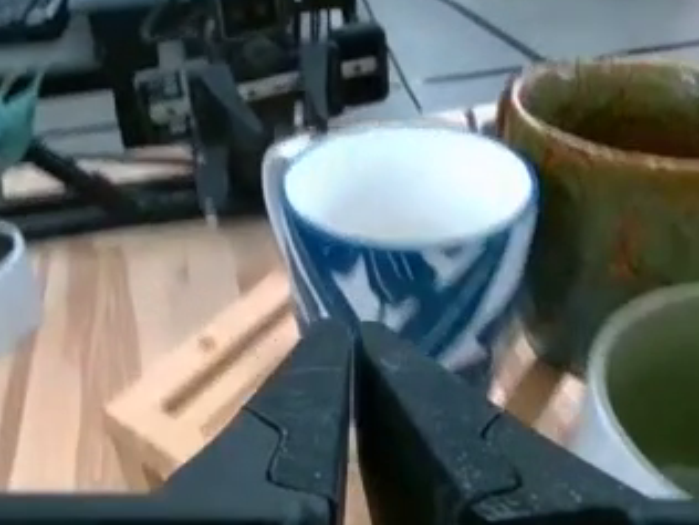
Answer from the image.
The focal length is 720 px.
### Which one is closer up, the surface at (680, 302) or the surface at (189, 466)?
surface at (189, 466)

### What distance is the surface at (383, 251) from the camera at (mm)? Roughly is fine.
219

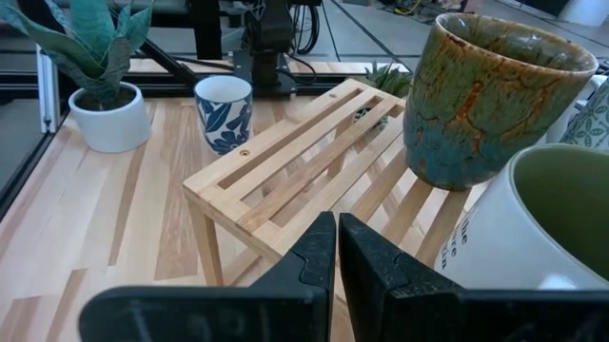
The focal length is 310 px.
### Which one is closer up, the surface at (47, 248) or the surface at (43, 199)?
surface at (47, 248)

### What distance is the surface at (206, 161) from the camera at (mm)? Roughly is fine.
536

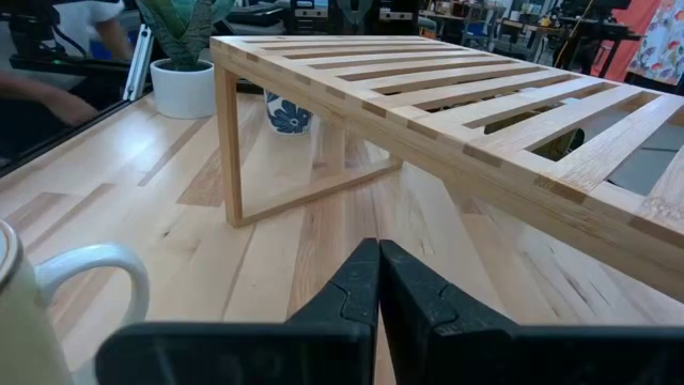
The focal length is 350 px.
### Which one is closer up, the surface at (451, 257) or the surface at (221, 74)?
surface at (221, 74)

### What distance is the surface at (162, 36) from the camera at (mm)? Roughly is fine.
558

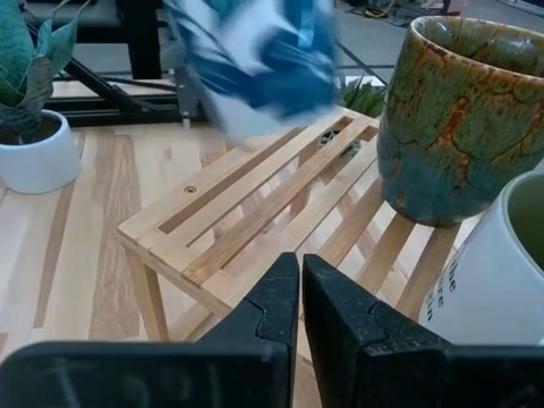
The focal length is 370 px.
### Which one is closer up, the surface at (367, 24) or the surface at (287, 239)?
surface at (287, 239)

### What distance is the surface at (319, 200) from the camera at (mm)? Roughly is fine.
274

